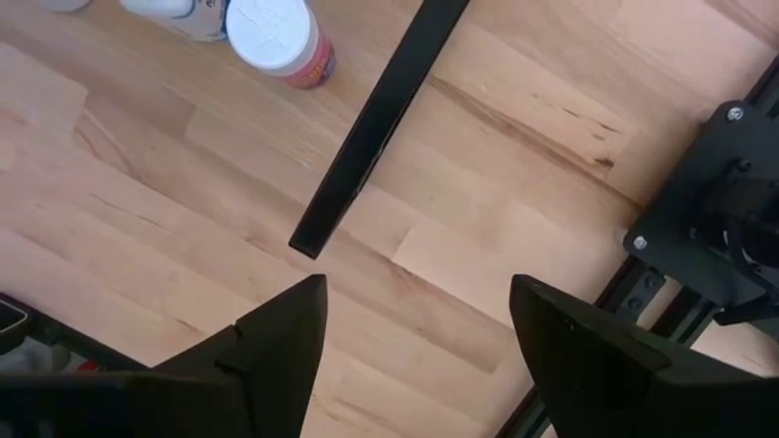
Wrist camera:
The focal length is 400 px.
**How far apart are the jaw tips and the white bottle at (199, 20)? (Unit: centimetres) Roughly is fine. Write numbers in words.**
Twenty centimetres

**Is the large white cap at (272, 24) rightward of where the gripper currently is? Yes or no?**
No

